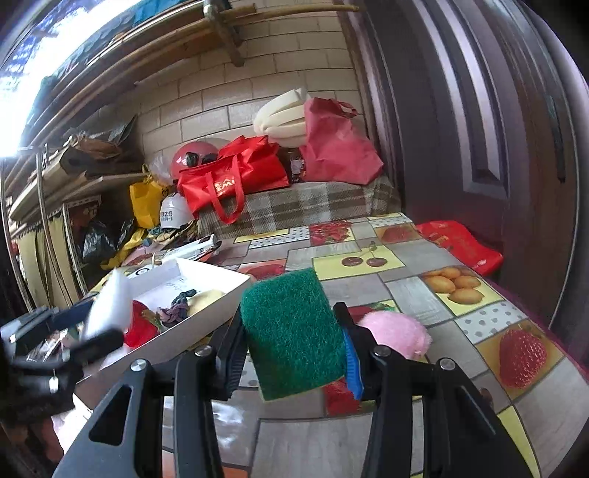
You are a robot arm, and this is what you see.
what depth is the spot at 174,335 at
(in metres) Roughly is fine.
0.22
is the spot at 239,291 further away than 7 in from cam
yep
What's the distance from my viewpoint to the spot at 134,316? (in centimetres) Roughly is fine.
22
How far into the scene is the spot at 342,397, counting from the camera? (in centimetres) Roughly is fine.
16
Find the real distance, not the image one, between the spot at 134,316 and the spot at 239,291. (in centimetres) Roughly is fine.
15
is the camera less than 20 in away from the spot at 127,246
nope
